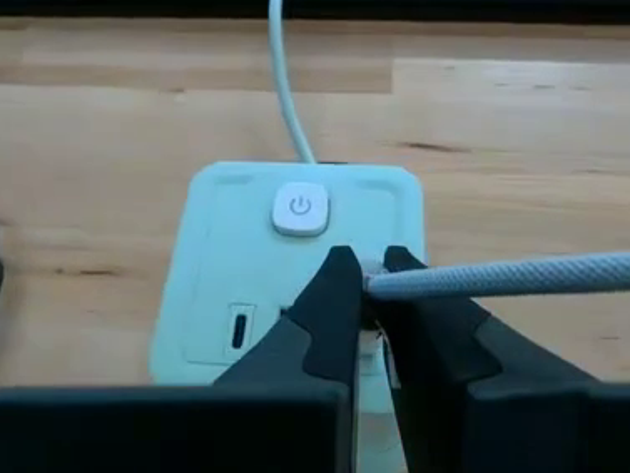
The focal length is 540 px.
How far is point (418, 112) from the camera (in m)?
0.270
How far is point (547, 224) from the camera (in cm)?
23.3
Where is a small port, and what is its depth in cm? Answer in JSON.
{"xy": [241, 318], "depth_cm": 13.1}
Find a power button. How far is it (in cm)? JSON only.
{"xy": [299, 204], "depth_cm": 14.5}
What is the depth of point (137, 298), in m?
0.226
